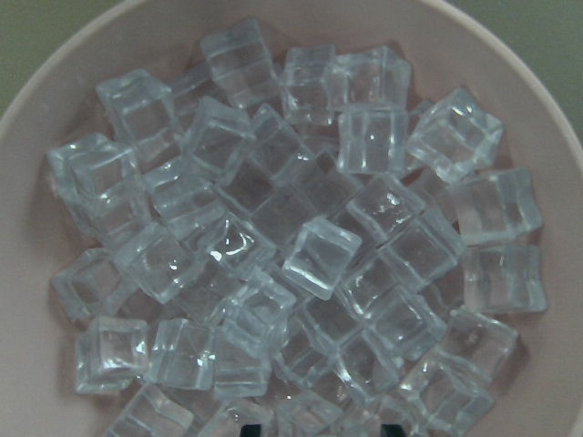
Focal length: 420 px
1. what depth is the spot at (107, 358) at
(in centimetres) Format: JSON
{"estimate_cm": 15.4}
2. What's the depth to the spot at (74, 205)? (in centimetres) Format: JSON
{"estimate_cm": 15.3}
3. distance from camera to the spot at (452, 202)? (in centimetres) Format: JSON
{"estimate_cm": 15.9}
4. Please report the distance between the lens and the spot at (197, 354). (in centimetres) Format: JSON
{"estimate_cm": 16.0}
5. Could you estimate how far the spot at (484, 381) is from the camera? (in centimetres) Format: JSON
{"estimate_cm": 15.4}
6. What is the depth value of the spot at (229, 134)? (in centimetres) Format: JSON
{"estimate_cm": 15.8}
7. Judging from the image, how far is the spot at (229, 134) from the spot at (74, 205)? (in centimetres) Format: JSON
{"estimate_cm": 6.2}
